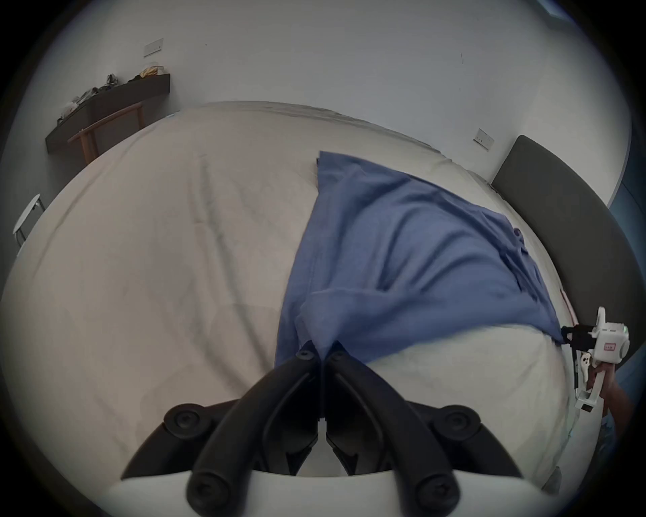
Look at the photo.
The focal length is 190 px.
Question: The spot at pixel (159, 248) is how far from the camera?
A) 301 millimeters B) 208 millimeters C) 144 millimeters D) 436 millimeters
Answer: C) 144 millimeters

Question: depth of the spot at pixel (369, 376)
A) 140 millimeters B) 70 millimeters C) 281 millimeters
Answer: B) 70 millimeters

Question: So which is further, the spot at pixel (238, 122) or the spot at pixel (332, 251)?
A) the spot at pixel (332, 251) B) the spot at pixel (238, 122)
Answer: B) the spot at pixel (238, 122)

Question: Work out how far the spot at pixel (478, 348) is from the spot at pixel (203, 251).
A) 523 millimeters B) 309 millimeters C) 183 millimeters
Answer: B) 309 millimeters

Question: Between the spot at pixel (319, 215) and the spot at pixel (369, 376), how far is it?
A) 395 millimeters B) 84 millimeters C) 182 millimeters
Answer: C) 182 millimeters

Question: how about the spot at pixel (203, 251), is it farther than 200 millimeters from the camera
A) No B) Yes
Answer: A) No

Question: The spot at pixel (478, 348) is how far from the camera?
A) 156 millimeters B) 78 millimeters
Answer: A) 156 millimeters

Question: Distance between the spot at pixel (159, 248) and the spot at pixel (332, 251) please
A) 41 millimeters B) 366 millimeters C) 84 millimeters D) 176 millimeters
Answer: D) 176 millimeters

